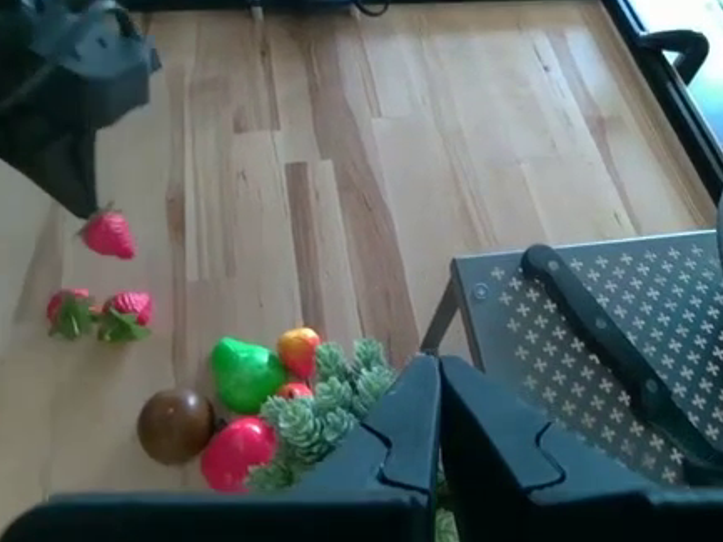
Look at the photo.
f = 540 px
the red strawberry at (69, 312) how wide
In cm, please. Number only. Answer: 3.5
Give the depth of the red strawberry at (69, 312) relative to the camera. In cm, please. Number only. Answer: 38.5
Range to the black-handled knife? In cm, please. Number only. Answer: 25.8
